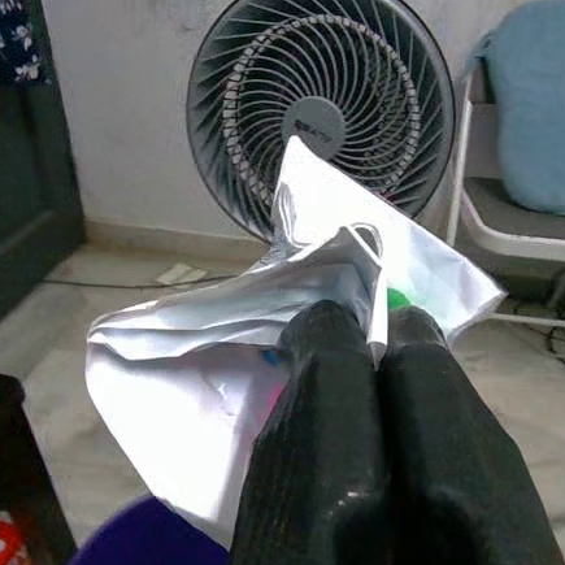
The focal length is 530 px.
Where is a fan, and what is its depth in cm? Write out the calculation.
Location: (346, 74)
Endpoints: (187, 118), (453, 118)
Apparent size = 453 − 187 = 266 px
Real size ≈ 24.5 cm
Distance = focal length × real size ÷ apparent size = 530 × 24.5 ÷ 266 = 48.8 cm
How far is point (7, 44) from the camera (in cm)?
100.1
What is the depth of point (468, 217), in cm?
105.0
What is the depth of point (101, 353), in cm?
11.8
